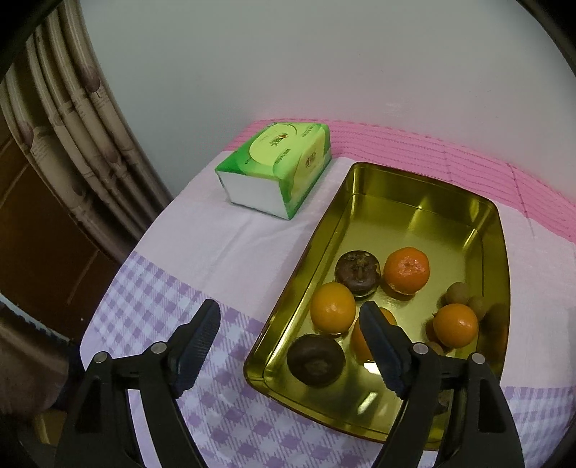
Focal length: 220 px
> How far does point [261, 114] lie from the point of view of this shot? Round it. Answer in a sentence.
Relative to the camera, point [261, 114] sits at a depth of 47 centimetres.
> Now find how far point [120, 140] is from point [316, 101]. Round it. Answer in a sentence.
The actual distance between point [316, 101] and point [120, 140] is close to 89 centimetres.
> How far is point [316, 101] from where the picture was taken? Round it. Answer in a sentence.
Point [316, 101] lies at roughly 39 centimetres from the camera.
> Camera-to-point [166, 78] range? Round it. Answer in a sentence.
The photo places point [166, 78] at a depth of 44 centimetres.
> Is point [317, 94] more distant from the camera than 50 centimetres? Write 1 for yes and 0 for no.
0
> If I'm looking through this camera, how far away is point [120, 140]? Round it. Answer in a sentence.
In this image, the depth of point [120, 140] is roughly 71 centimetres.
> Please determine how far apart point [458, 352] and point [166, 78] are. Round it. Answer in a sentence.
The real-world distance between point [458, 352] and point [166, 78] is approximately 84 centimetres.
